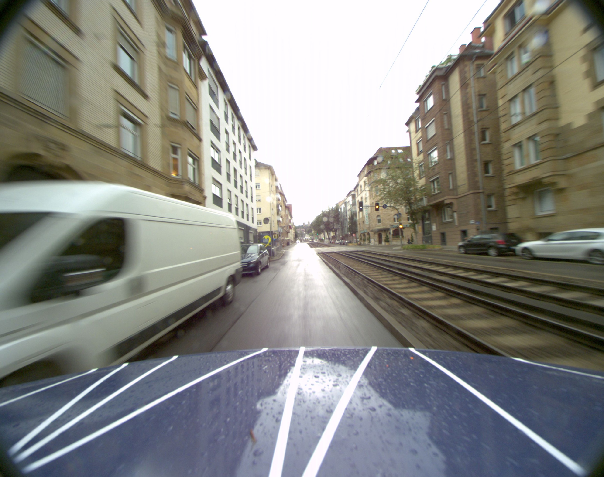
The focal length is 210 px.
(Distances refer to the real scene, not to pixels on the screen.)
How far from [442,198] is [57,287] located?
91.1 ft

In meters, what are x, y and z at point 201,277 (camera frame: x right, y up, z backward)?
(-1.97, -0.71, -4.13)

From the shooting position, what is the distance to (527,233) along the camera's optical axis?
1532cm

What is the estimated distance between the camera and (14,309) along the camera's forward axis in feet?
5.01

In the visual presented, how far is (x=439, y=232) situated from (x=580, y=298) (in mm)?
21951

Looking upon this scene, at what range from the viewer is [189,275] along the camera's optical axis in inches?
146

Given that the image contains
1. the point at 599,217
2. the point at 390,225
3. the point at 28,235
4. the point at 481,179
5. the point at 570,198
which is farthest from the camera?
the point at 390,225

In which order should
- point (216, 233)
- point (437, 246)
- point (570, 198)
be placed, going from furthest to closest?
point (437, 246) → point (570, 198) → point (216, 233)

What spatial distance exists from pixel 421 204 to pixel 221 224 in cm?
2413

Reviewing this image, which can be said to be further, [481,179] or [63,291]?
[481,179]

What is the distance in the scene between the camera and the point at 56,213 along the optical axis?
213 centimetres

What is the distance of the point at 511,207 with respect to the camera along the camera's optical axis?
643 inches

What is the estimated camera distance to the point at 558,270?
9.61m

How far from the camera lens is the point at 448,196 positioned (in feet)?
72.6

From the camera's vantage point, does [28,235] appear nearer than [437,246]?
Yes

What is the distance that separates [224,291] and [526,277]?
1147 centimetres

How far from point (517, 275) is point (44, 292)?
13.2 meters

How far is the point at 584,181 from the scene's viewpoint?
39.5ft

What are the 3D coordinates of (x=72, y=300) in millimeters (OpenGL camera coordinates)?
(-1841, -477, -1692)

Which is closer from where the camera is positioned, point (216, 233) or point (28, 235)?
point (28, 235)

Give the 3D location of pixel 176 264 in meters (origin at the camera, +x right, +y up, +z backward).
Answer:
(-2.04, -0.37, -3.41)

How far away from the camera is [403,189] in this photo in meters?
24.8

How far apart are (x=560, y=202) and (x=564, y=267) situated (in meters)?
6.03
